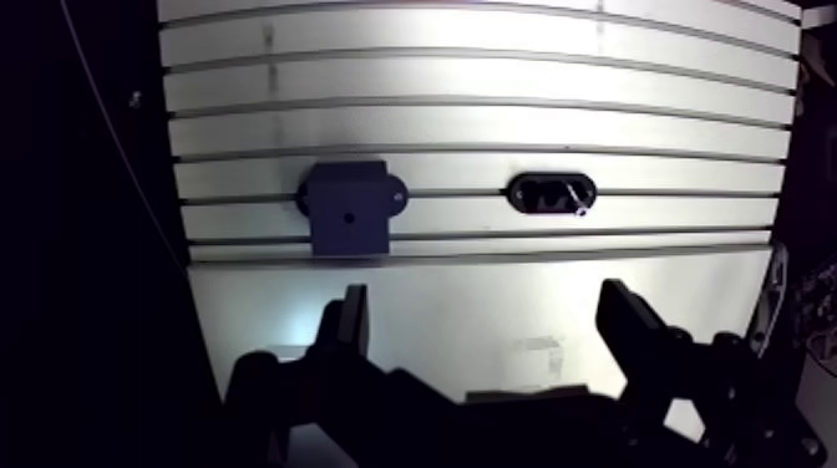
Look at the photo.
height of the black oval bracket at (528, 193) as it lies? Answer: I'd say 35 mm.
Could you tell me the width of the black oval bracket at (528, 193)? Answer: 44 mm or so.
